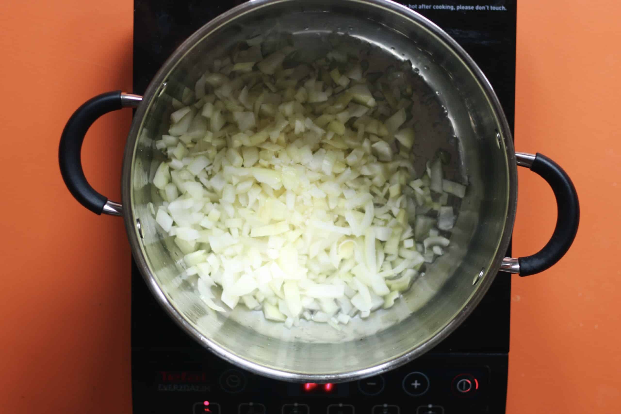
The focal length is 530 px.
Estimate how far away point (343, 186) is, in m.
0.407
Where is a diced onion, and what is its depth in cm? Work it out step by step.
Pixel: (298, 189)
Edges: (172, 117), (430, 261)
Size in pixels = sqrt((430 - 172)**2 + (261 - 117)**2) = 295 px
Physical size ~ 22.5 cm
Distance from the camera = focal length * physical size / size in pixels = 530 * 22.5 / 295 = 40.4 cm
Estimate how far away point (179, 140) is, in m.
0.383
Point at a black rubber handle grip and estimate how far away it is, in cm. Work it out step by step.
Pixel: (76, 149)
Edges: (76, 198), (93, 98)
Size in pixels = sqrt((93 - 76)**2 + (198 - 98)**2) = 101 px
Physical size ~ 6.5 cm
Distance from the camera = focal length * physical size / size in pixels = 530 * 6.5 / 101 = 34.1 cm
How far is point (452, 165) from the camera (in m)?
0.406
